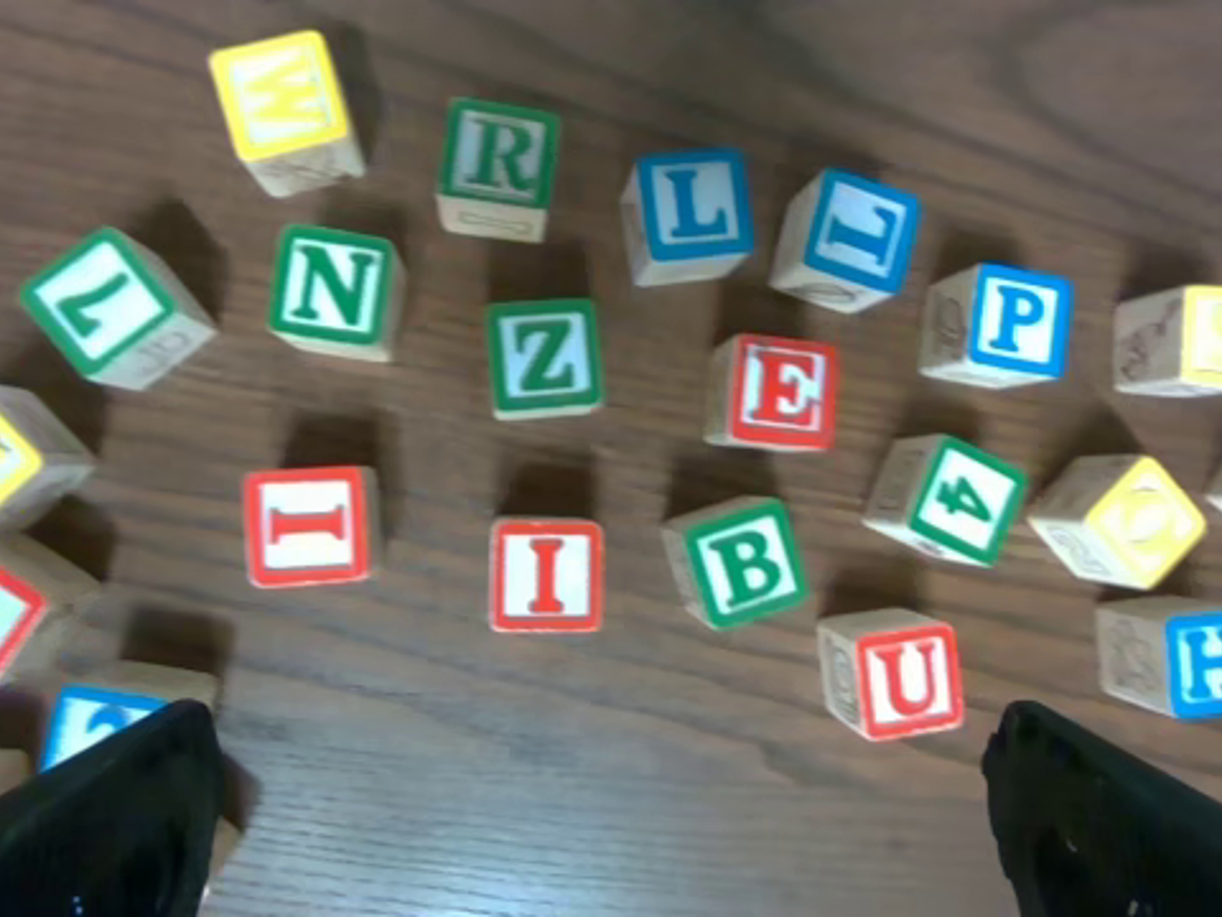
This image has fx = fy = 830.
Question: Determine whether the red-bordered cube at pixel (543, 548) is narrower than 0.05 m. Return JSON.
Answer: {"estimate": true}

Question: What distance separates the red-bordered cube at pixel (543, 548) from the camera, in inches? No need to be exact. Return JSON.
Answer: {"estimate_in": 9}

